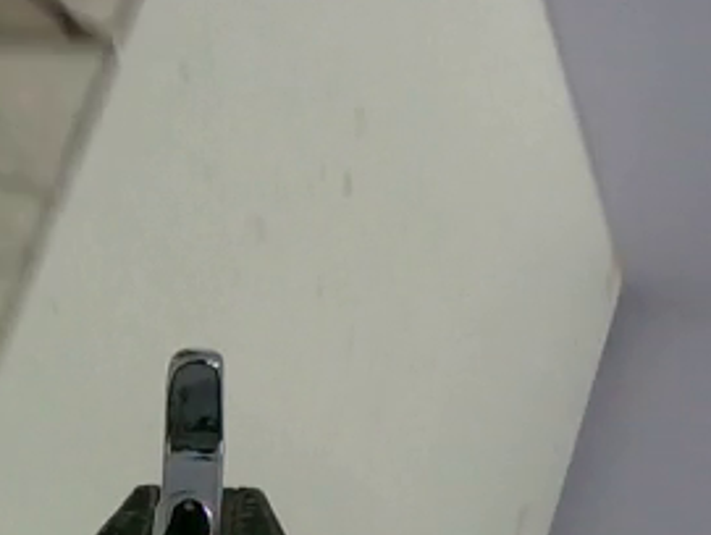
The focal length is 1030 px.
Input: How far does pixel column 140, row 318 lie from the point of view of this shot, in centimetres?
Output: 33.2 cm
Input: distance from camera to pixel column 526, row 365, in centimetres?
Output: 72.7 cm
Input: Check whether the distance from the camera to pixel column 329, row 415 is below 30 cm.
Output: no
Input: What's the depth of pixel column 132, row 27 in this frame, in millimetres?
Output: 312 mm
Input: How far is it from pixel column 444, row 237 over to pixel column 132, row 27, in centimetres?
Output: 27.6 cm
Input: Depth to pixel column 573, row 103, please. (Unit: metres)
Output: 0.723 m
